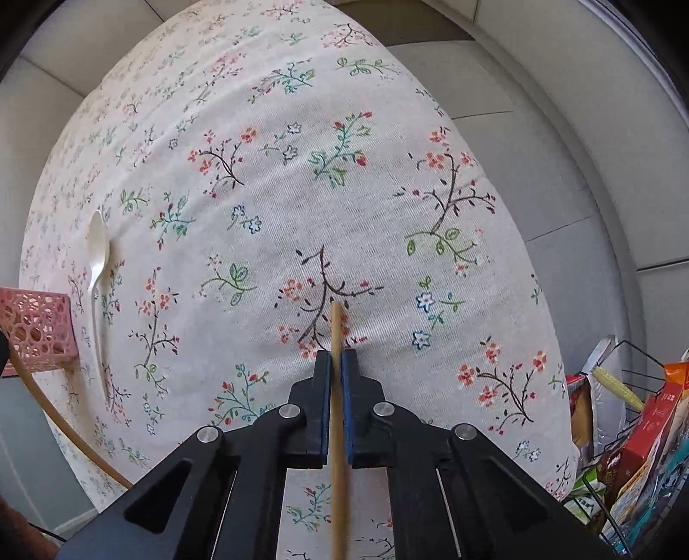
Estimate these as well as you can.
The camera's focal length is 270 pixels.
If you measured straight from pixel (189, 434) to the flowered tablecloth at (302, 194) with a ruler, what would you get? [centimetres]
Just about 16.8 cm.
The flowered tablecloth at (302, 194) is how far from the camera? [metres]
0.134 m.
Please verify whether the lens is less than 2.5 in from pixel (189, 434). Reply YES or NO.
NO
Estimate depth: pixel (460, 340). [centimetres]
I'd estimate 11.8 cm.
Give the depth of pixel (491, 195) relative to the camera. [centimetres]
12.0 cm or so.
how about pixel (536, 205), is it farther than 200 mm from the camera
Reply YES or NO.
YES
